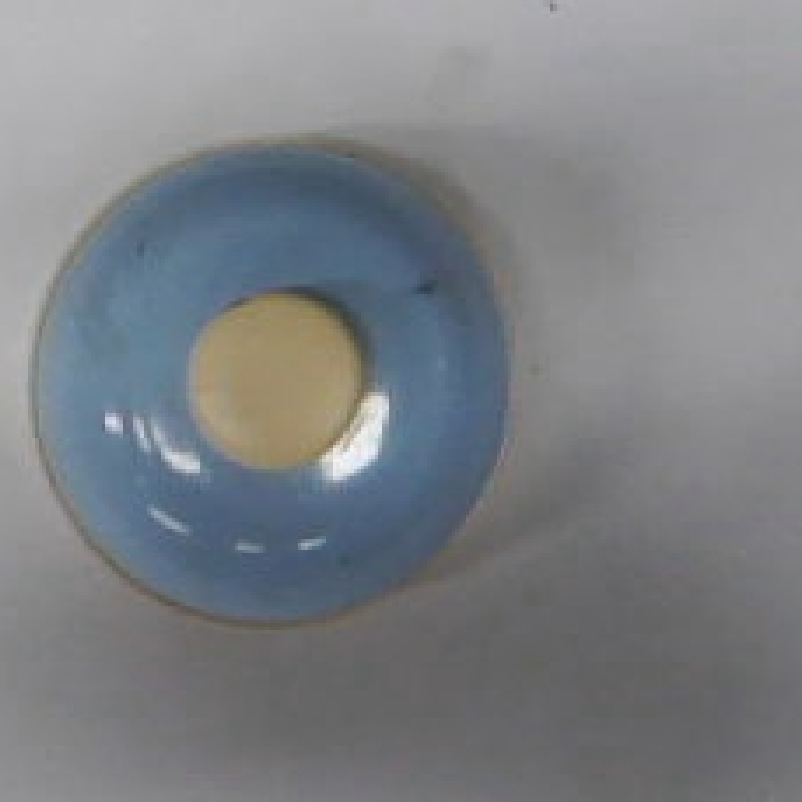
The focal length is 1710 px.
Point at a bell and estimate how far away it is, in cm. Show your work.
Pixel: (274, 383)
Edges: (271, 141), (271, 625)
Apparent span = 625 - 141 = 484 px
Real span ~ 5.9 cm
Distance = focal length * real span / apparent span = 1710 * 5.9 / 484 = 20.8 cm
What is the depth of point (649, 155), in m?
0.249
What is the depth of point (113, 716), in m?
0.235
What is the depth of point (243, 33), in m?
0.245
